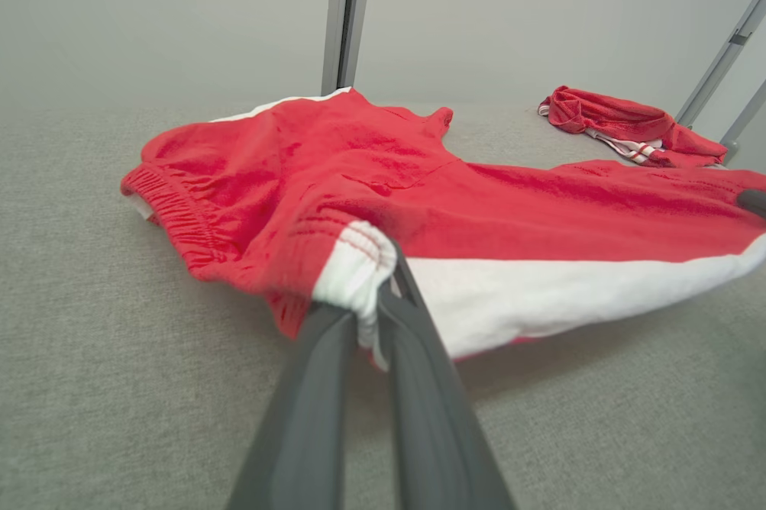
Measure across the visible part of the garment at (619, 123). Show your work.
Actual size ~ 20.4 cm
Opposite edges: (552, 93), (711, 164)
Apparent size = sqrt((711 - 552)**2 + (164 - 93)**2) = 174 px
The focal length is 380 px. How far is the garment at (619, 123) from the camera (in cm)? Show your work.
Distance from the camera = focal length * actual size / apparent size = 380 * 20.4 / 174 = 44.6 cm
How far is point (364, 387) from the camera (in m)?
0.169
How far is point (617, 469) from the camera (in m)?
0.166
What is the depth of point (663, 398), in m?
0.196
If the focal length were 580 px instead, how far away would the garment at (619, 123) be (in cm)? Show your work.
Distance from the camera = focal length * actual size / apparent size = 580 * 20.4 / 174 = 68.0 cm
